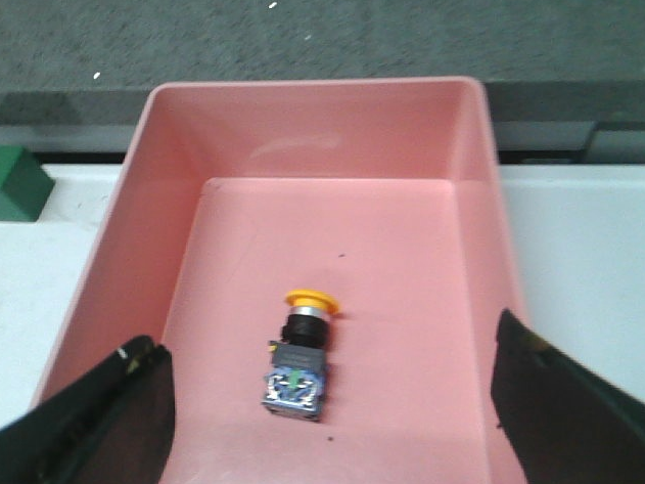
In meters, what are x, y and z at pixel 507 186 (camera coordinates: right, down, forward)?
(0.154, -0.046, 0.421)

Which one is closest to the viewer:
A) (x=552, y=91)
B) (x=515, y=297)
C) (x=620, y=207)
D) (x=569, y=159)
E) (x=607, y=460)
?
(x=607, y=460)

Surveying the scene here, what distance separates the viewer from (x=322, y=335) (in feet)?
1.081

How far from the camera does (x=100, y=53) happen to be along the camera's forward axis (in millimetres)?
415

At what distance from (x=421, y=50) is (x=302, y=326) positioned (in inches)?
9.02

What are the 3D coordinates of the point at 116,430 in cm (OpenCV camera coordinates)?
(-3.7, 3.4, 9.1)

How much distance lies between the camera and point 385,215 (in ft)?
1.347

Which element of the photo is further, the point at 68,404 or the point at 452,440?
the point at 452,440

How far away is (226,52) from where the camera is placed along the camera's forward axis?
1.322ft

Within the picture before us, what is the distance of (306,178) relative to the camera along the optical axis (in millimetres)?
436

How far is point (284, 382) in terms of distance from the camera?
0.310 metres

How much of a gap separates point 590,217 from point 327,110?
222mm

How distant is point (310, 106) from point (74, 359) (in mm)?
226

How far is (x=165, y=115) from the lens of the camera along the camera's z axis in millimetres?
376

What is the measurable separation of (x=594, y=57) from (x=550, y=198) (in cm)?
10.8

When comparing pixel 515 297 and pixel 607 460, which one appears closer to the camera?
pixel 607 460

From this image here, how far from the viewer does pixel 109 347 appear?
11.85 inches

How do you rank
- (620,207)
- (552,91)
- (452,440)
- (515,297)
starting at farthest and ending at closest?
(620,207), (552,91), (452,440), (515,297)

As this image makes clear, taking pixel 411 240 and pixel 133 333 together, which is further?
pixel 411 240

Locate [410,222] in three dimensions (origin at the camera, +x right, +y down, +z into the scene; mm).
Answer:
(71, -16, 404)

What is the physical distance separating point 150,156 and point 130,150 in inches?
0.76

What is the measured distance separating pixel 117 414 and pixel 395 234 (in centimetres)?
32.4

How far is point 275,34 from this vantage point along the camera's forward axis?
0.414 m
